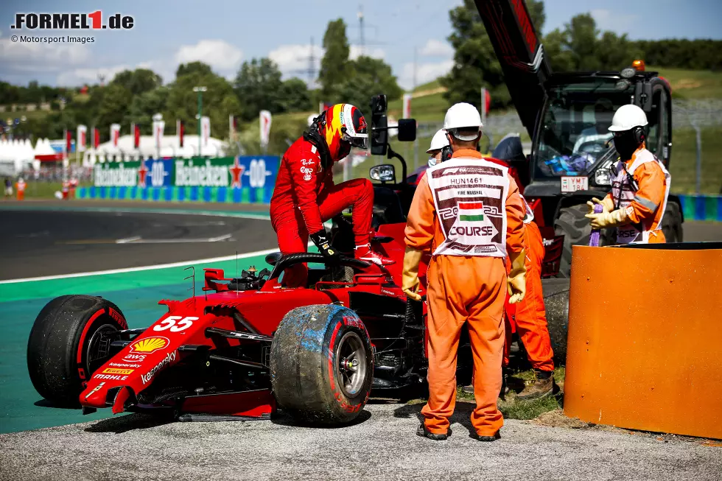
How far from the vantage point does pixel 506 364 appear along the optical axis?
20.6ft

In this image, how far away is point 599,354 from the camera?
5555 mm

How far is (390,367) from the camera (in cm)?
635

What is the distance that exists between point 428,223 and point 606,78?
20.8 feet

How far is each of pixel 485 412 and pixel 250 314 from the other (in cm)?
167

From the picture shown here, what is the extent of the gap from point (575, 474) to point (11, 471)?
2856 mm

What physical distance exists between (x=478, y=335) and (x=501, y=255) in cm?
49

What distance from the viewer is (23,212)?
37.0 meters

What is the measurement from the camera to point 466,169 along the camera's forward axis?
5258 mm

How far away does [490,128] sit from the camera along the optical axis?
32.1 meters

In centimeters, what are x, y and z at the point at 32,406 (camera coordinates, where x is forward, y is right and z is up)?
(638, -233, -118)

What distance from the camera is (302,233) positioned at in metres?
7.61

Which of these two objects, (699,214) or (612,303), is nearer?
(612,303)

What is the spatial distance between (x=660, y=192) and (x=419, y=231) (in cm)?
277

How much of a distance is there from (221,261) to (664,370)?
11.1 metres

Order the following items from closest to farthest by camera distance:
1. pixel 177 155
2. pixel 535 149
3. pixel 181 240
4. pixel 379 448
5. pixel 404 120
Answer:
pixel 379 448, pixel 404 120, pixel 535 149, pixel 181 240, pixel 177 155

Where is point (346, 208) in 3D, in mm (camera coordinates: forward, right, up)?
(7750, -124, 273)

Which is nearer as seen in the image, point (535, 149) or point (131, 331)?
point (131, 331)

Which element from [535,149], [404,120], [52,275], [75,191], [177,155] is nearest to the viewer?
[404,120]

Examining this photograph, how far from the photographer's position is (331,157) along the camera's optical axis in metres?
7.48

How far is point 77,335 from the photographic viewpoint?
5898 mm

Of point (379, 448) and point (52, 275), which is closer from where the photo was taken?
point (379, 448)

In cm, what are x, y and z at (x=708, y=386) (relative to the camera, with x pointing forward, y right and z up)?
(521, 201, -85)
